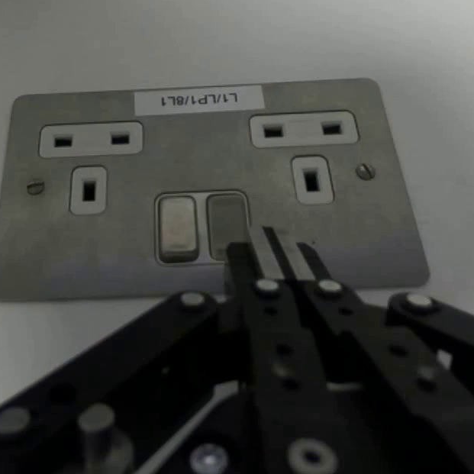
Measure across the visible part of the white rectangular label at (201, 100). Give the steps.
Actual span ≈ 5.1 cm
Opposite edges: (134, 104), (263, 97)
Span in pixels = √((263 - 134)² + (104 - 97)²) = 129 px
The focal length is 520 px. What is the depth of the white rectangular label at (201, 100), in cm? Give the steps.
Distance from the camera = focal length × actual span / span in pixels = 520 × 5.1 / 129 = 20.6 cm
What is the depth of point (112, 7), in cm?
23.5
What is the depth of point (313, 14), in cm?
22.7
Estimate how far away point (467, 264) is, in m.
0.173
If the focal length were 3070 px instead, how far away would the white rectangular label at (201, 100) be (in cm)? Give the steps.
Distance from the camera = focal length × actual span / span in pixels = 3070 × 5.1 / 129 = 121.4 cm
